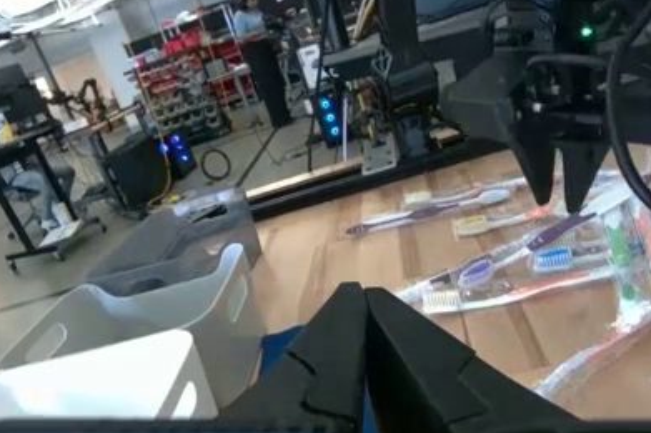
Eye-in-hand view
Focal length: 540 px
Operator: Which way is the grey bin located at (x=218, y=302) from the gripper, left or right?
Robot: left
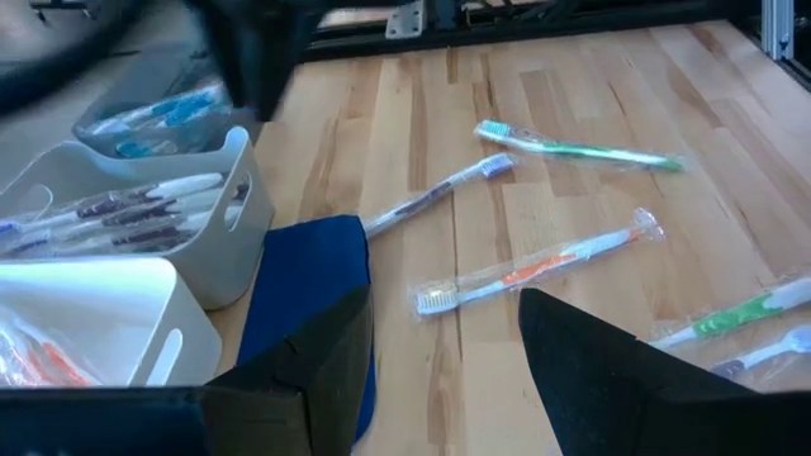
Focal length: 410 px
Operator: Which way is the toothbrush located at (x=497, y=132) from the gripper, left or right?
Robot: right
